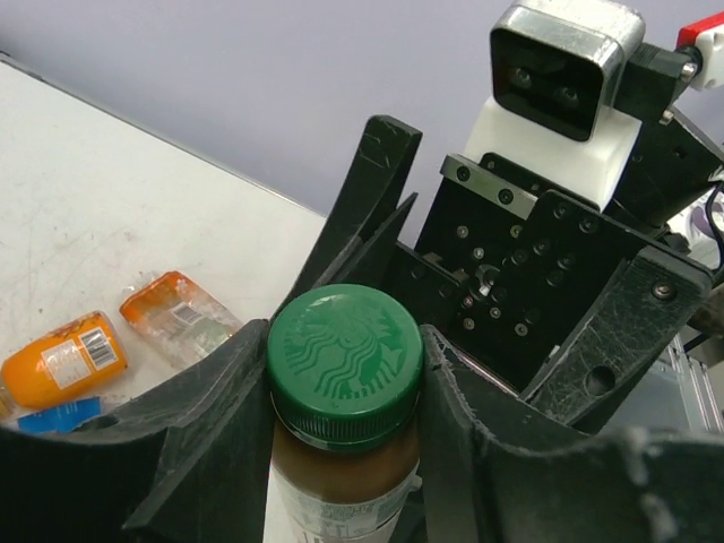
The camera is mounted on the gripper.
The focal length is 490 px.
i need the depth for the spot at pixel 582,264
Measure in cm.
Approximately 17.3 centimetres

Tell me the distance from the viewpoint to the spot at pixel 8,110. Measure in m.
Approximately 0.628 metres

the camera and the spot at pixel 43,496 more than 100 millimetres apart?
No

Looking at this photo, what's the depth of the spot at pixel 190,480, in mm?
Approximately 73 millimetres

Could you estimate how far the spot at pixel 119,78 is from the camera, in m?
Approximately 0.718 metres

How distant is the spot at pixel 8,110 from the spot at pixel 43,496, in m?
Approximately 0.758 metres

